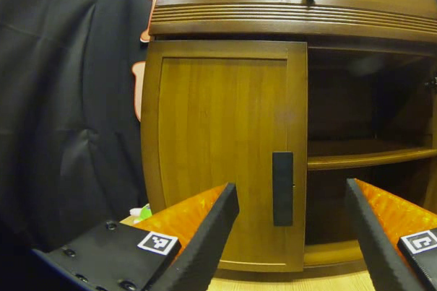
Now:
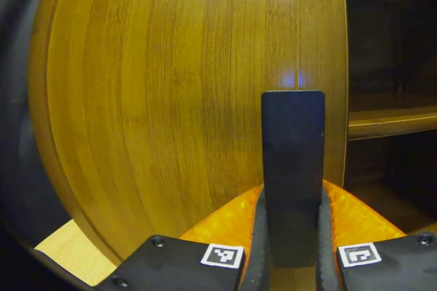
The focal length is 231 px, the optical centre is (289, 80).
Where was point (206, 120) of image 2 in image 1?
[251, 160]
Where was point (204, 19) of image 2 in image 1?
[249, 119]
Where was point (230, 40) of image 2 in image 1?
[261, 129]
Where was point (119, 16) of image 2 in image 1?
[207, 114]
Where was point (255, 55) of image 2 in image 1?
[271, 135]
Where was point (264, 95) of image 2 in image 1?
[275, 153]
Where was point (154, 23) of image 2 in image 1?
[226, 119]
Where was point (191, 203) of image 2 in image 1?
[240, 197]
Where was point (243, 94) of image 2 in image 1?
[267, 150]
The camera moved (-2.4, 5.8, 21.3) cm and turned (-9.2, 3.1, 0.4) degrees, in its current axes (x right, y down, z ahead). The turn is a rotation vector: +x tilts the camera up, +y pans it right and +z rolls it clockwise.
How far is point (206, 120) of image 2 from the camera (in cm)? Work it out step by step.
Match in image 1: (251, 160)
Lens distortion: too large to triangulate
Depth: about 13.9 cm
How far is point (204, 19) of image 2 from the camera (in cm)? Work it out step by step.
Match in image 1: (249, 119)
Lens distortion: too large to triangulate
Depth: about 13.7 cm
